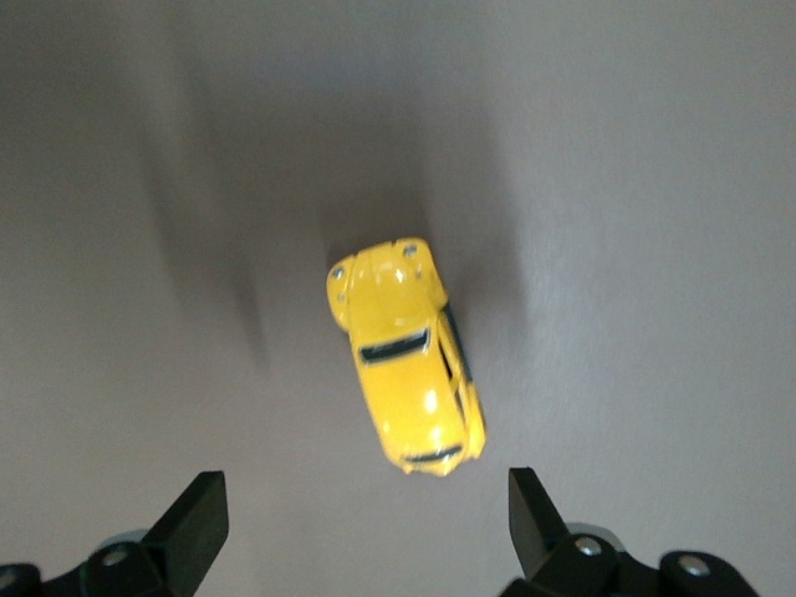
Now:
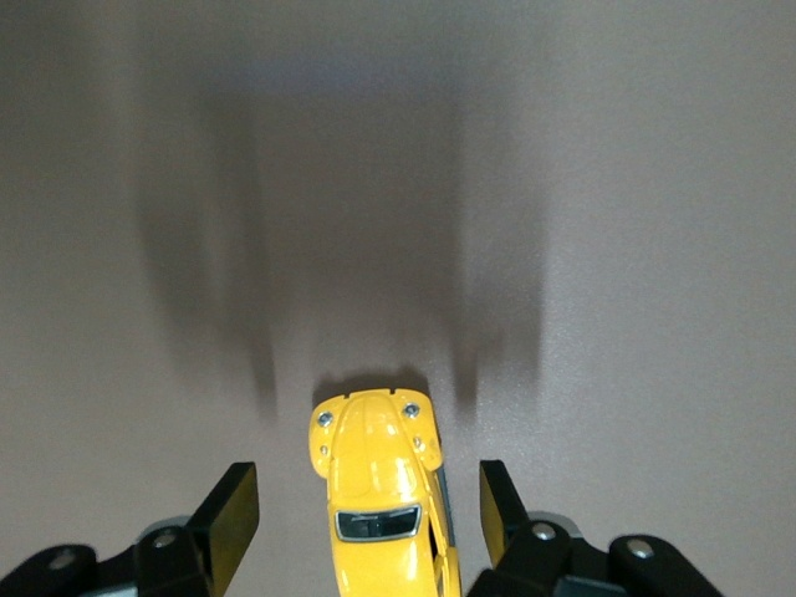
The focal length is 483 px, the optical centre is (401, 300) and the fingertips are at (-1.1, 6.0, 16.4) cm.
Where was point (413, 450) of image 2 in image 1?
[417, 284]
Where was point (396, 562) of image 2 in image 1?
[415, 379]
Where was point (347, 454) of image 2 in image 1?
[360, 298]
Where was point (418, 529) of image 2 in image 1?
[429, 346]
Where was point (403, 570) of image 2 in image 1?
[423, 386]
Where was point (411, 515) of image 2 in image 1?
[422, 337]
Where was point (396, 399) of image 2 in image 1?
[397, 247]
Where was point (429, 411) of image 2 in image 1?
[426, 248]
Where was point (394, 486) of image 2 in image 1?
[404, 316]
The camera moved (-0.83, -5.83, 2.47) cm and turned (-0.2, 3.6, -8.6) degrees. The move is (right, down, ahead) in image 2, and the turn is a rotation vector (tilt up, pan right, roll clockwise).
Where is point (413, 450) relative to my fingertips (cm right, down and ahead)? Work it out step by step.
In image 1: (417, 284)
Lens distortion: small
Corrected for the turn = (417, 284) rotated by (0.2, -3.6, 8.6) degrees = (389, 283)
Shift in y = 283 - 450 = -167 px
Pixels from centre = 283 - 300 = -17 px
Depth = (focal length * move down - pixels from centre * move ahead) / shift = (483 * (-5.83) - (-17) * 2.47) / (-167) = (-2815.89 - (-41.99)) / (-167) = -2773.9 / (-167) = 16.6 cm
Right of the camera = (x - centre x) * depth / focal length = (413 - 401) * 16.6 / 483 = 0.4 cm
Down from the camera = (y - centre y) * depth / focal length = (450 - 300) * 16.6 / 483 = 5.2 cm
Offset = (right, down, depth) - fingertips = (0.4, 5.2, 16.6) - (-1.1, 6.0, 16.4) = (1.5, -0.8, 0.2) cm
Would the fingertips close on that exact spot? yes
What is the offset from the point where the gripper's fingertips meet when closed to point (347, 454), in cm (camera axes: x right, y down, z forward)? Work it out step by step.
In image 1: (360, 298)
Lens distortion: small
Corrected for the turn = (360, 298) rotated by (0.2, -3.6, 8.6) degrees = (330, 288)
Shift in y = 288 - 454 = -166 px
Pixels from centre = 288 - 300 = -12 px
Depth = (focal length * move down - pixels from centre * move ahead) / shift = (483 * (-5.83) - (-12) * 2.47) / (-166) = (-2815.89 - (-29.64)) / (-166) = -2786.25 / (-166) = 16.8 cm
Right of the camera = (x - centre x) * depth / focal length = (347 - 401) * 16.8 / 483 = -1.9 cm
Down from the camera = (y - centre y) * depth / focal length = (454 - 300) * 16.8 / 483 = 5.4 cm
Offset = (right, down, depth) - fingertips = (-1.9, 5.4, 16.8) - (-1.1, 6.0, 16.4) = (-0.8, -0.6, 0.4) cm
Would the fingertips close on that exact spot? yes
